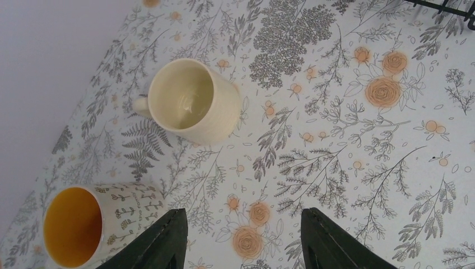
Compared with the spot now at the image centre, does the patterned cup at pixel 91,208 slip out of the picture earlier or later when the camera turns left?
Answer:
later
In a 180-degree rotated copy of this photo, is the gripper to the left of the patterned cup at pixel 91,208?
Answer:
yes
